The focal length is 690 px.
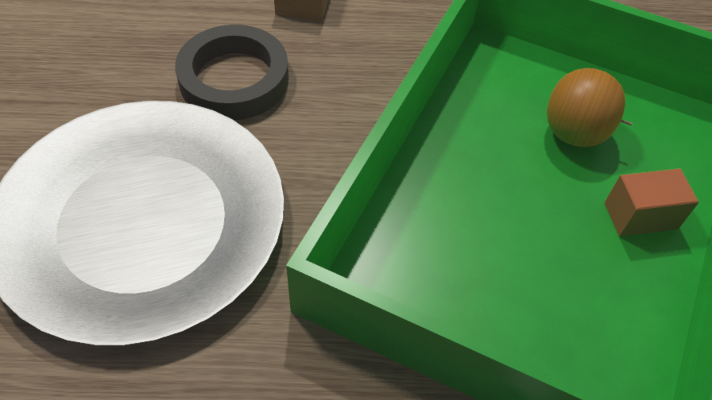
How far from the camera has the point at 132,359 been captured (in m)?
0.525

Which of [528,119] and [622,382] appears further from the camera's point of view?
[528,119]

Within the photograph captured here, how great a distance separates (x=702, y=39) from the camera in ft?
2.128

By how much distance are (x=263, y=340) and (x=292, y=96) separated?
259mm

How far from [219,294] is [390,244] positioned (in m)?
0.148

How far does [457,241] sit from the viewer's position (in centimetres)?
59.2

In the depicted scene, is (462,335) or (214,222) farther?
(214,222)

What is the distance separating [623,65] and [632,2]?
125 millimetres

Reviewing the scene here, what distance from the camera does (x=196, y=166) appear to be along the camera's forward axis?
627 millimetres

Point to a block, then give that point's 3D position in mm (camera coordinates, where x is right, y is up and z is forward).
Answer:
(650, 201), at (242, -2, 570)

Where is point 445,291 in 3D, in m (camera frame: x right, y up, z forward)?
(0.073, -0.075, 0.564)

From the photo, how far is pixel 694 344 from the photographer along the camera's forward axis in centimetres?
52.1

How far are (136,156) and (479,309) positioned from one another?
1.094 ft

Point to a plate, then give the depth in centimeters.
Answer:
(136, 222), 59.0 centimeters

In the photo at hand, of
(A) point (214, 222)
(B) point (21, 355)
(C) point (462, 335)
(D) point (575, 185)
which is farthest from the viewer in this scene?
(D) point (575, 185)

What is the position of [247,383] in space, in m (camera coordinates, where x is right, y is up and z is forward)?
(-0.081, -0.137, 0.517)

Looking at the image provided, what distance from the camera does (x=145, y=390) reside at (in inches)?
20.13

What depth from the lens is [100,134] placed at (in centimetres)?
63.1

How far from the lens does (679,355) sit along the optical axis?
21.22 inches
